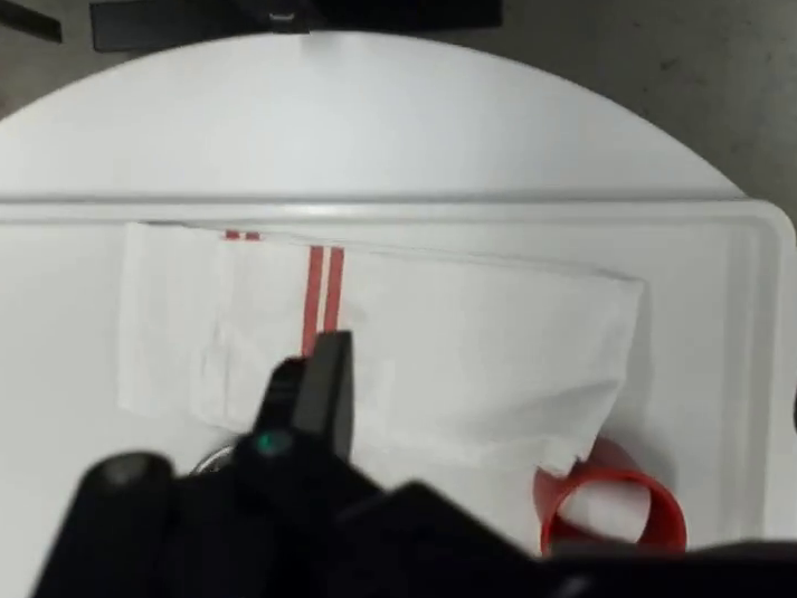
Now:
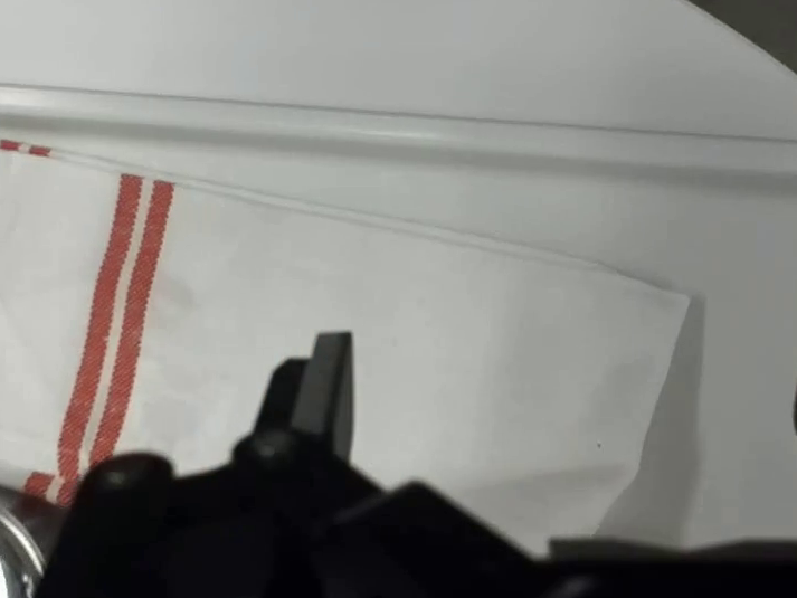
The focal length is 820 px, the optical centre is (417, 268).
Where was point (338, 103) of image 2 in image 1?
[435, 191]
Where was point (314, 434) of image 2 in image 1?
on the gripper
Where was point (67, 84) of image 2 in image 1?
[261, 193]
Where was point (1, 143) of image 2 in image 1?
[227, 233]
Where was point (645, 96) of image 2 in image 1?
[611, 175]
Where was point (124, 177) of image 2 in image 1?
[312, 247]
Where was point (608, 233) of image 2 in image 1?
[597, 251]
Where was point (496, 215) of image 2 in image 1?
[535, 248]
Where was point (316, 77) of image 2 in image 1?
[420, 177]
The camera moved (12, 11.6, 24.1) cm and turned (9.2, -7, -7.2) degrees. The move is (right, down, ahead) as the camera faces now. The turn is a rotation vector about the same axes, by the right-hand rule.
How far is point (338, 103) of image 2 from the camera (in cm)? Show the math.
Same point in image 1: (435, 191)
Lens distortion: small
Without the rotation = (435, 191) rotated by (-9.2, 7, 7.2) degrees = (537, 332)
Parallax in y = 332 - 103 = 229 px
Pixels from centre = 332 - 268 = 64 px
Depth = (focal length * move down - pixels from centre * move ahead) / parallax = (820 * 11.6 - 64 * 24.1) / 229 = (9512 - 1542.4) / 229 = 7969.6 / 229 = 34.8 cm
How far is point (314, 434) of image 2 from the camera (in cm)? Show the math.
Same point in image 1: it moves with the camera, so can't triangulate
Depth ~ 12.0 cm
